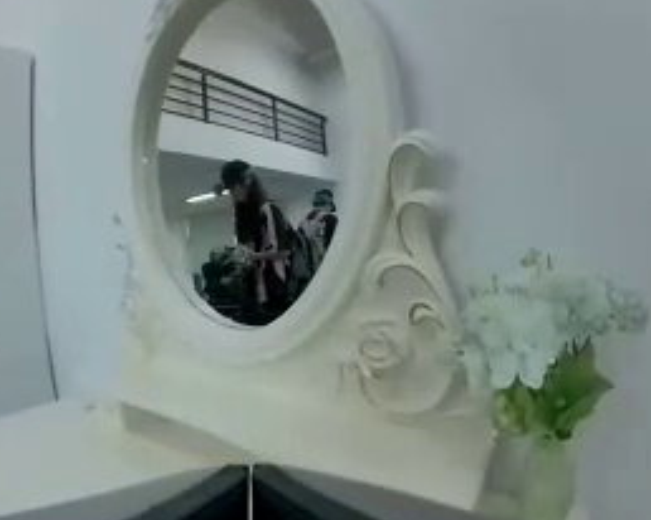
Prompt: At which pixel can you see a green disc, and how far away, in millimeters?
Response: This photo doesn't show any green disc.

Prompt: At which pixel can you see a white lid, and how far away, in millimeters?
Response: This image doesn't seem to have a white lid in it.

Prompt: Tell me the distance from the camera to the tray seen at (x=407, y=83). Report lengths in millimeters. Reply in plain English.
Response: This photo doesn't show any tray.

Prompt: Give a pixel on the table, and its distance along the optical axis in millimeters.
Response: (x=29, y=455), 479 millimetres

